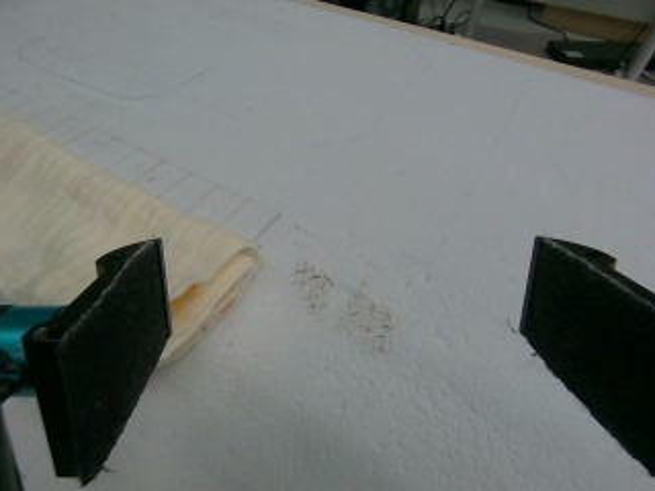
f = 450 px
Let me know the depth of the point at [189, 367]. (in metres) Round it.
0.16 metres.
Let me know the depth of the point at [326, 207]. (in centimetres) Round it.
23 centimetres.
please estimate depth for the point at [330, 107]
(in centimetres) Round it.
30 centimetres.
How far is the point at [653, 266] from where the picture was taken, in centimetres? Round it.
22 centimetres.
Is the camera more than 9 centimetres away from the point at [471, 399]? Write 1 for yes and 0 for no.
1
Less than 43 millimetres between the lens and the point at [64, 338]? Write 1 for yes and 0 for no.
0
